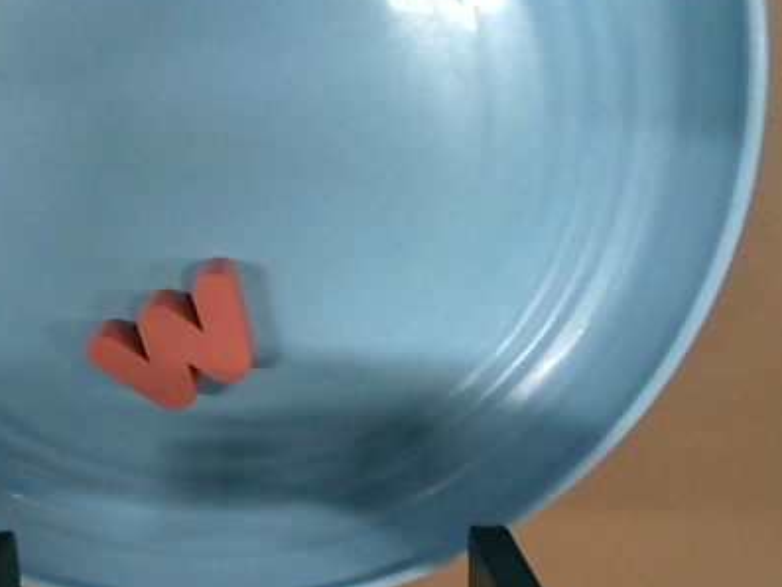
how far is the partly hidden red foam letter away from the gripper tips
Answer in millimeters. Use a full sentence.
From the end effector fingertips to the partly hidden red foam letter it is 46 millimetres.
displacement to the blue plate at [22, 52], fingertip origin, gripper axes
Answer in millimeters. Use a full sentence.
The hand-frame displacement from the fingertips to the blue plate is 41 millimetres to the left, 101 millimetres up and 8 millimetres back.
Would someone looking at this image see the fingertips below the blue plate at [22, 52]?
Yes.
